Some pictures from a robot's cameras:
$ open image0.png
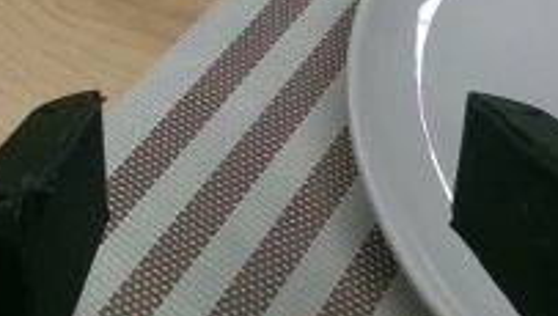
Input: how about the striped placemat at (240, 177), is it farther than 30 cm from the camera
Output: nope
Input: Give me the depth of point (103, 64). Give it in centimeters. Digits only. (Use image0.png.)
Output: 18.5
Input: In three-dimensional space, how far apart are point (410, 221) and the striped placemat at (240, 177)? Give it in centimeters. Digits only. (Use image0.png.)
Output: 4.9
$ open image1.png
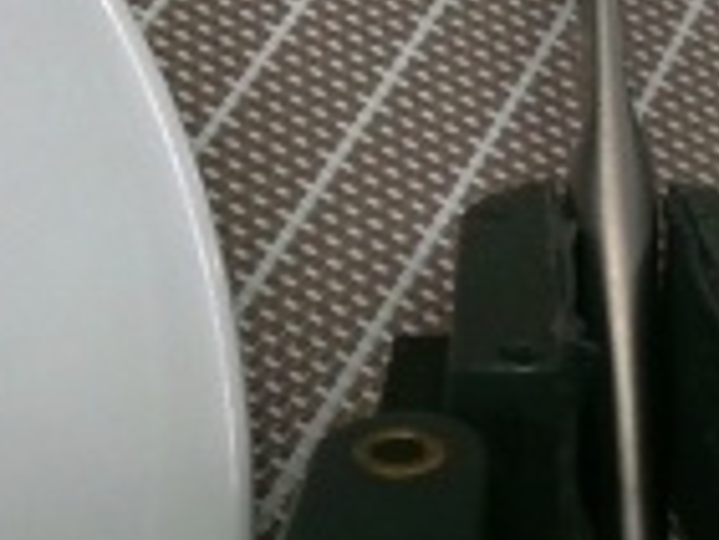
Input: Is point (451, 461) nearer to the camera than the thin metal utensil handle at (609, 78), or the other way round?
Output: point (451, 461)
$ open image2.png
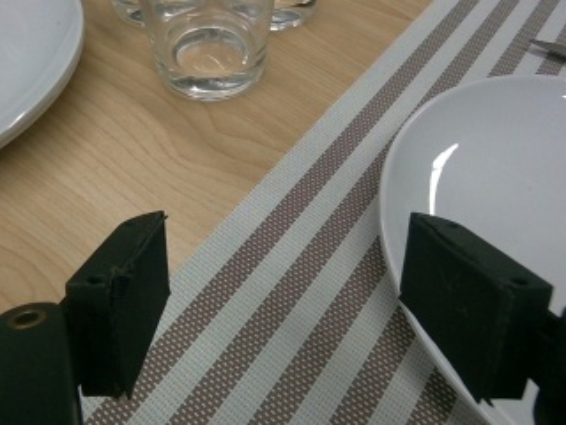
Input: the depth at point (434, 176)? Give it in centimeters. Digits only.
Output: 19.1
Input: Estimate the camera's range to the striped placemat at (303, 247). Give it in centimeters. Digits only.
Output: 17.4
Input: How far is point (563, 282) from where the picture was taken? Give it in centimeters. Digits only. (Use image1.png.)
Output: 8.5
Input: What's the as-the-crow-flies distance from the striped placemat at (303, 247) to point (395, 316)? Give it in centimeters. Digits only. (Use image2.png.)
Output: 4.7
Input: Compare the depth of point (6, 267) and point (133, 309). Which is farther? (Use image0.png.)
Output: point (133, 309)
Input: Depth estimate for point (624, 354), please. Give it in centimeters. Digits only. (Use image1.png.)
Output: 9.0
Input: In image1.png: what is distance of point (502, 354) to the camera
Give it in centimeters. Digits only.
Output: 7.6
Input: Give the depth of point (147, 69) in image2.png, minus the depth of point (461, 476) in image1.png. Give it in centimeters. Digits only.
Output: 15.3
